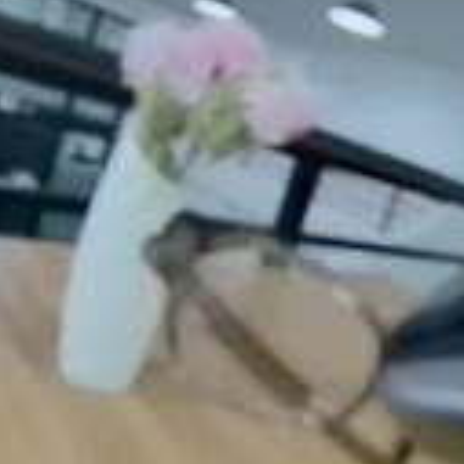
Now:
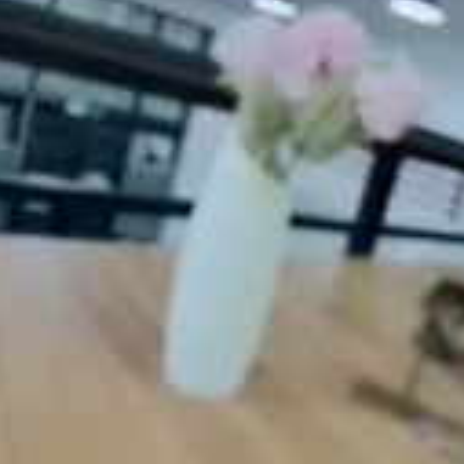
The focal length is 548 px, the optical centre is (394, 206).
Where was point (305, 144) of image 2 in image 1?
[197, 146]
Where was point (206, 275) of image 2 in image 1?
[100, 271]
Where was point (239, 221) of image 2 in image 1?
[132, 218]
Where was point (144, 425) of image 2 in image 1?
[35, 415]
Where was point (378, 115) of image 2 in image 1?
[264, 121]
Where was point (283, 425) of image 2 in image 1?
[171, 419]
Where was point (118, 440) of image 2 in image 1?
[8, 427]
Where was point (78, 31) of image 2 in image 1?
out of view
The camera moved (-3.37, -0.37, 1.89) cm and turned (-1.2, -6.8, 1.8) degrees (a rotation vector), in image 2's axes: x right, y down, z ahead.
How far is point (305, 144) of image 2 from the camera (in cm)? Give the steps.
In image 1: (197, 146)
Lens distortion: too large to triangulate
Estimated depth ~ 36.9 cm
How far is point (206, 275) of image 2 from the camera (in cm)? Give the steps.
In image 1: (100, 271)
Lens distortion: too large to triangulate
Estimated depth ~ 38.0 cm
